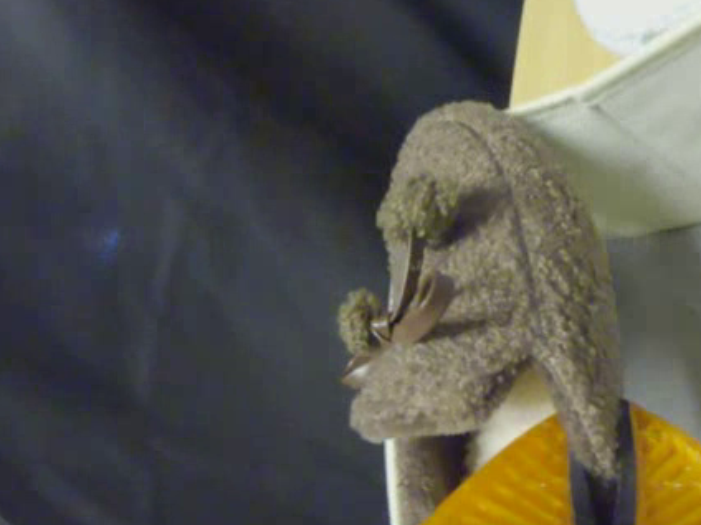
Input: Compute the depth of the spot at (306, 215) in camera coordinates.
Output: 49.7 centimetres
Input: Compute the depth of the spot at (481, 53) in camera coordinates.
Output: 62.8 centimetres
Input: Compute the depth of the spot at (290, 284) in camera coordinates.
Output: 48.5 centimetres
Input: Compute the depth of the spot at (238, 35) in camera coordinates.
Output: 47.8 centimetres
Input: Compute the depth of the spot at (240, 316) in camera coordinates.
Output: 46.4 centimetres
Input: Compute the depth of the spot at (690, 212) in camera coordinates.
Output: 25.3 centimetres
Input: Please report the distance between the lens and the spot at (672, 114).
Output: 16.9 centimetres
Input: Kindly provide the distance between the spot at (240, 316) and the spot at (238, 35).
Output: 28.7 centimetres
